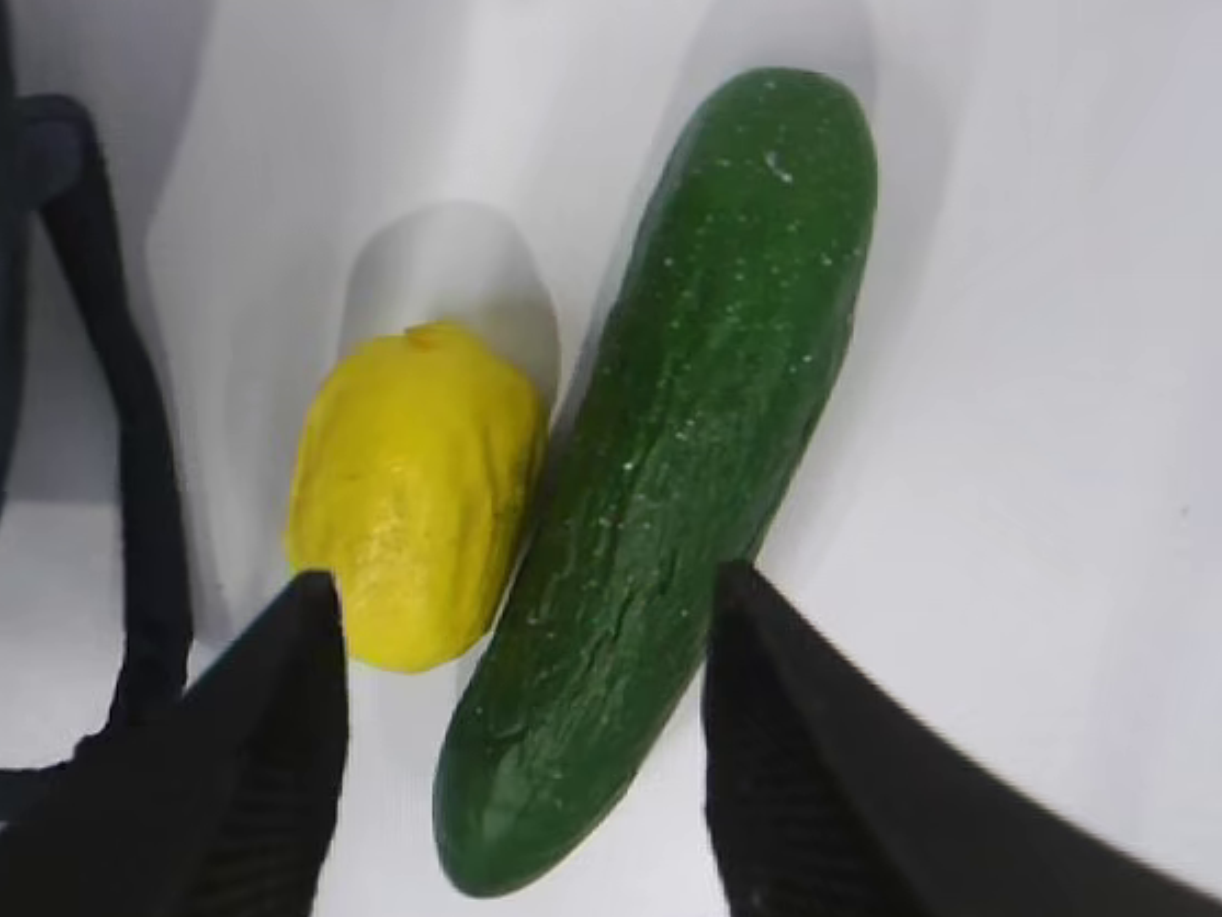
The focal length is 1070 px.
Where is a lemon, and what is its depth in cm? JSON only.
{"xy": [413, 492], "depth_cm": 20.7}
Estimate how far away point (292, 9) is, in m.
0.237
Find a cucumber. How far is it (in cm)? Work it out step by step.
Location: (698, 433)
Opposite edges: (483, 896), (832, 79)
Apparent size = sqrt((832 - 483)^2 + (896 - 79)^2) = 888 px
Actual size ≈ 17.1 cm
Distance = focal length * actual size / apparent size = 1070 * 17.1 / 888 = 20.6 cm
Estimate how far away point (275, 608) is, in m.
0.106
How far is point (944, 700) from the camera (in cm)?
24.0
